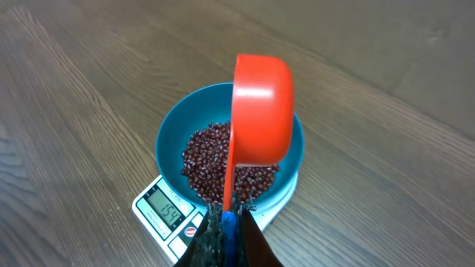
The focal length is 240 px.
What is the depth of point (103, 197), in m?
0.347
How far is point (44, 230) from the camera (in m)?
0.326
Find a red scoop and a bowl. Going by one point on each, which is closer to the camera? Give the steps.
Red scoop: pixel (260, 111), depth ≈ 10.9 cm
Bowl: pixel (167, 144), depth ≈ 29.2 cm
Comparison: 10.9 < 29.2
Closer: red scoop
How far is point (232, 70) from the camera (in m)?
0.482
